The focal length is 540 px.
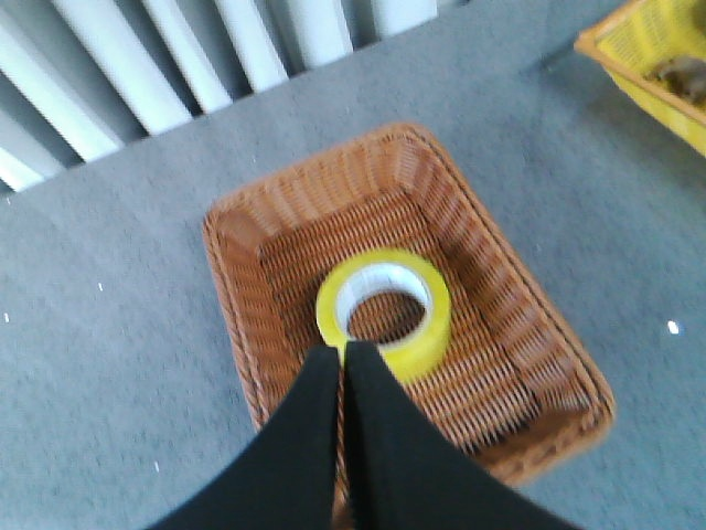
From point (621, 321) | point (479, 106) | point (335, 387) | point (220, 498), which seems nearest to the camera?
point (220, 498)

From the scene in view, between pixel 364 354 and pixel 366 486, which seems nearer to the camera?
pixel 366 486

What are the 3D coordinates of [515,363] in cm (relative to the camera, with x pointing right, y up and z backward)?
(13.2, -9.8, -44.2)

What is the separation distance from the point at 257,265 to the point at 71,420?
0.223 metres

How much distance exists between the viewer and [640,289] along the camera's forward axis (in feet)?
1.588

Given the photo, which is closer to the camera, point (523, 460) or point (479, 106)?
point (523, 460)

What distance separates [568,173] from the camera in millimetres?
556

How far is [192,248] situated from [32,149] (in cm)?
23.2

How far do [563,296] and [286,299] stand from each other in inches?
10.07

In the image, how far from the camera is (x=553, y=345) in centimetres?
40.2

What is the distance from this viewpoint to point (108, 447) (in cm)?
49.3

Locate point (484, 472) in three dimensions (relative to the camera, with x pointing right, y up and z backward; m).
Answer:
(0.016, -0.028, -0.068)

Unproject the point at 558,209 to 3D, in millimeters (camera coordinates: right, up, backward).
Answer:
(202, 33, -537)

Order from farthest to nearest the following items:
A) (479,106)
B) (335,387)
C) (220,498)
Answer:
(479,106) > (335,387) > (220,498)

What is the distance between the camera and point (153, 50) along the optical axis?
615 mm

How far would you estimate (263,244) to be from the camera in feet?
1.829

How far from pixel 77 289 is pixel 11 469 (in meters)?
0.181

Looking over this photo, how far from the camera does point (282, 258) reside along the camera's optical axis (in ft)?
1.793

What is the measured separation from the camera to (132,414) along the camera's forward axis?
505 millimetres

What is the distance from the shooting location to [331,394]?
8.9cm

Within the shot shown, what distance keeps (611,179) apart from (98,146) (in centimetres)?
57.9

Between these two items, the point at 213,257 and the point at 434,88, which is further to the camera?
the point at 434,88

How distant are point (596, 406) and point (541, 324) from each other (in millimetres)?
68
